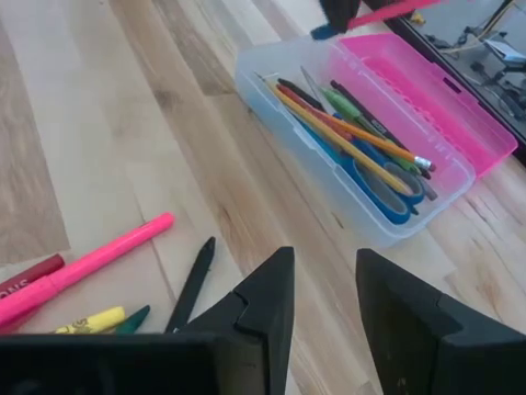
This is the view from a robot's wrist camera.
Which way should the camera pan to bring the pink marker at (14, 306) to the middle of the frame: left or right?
left
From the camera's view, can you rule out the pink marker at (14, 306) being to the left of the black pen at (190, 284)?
no
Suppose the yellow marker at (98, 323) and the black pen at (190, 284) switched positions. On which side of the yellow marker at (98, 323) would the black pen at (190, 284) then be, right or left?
left
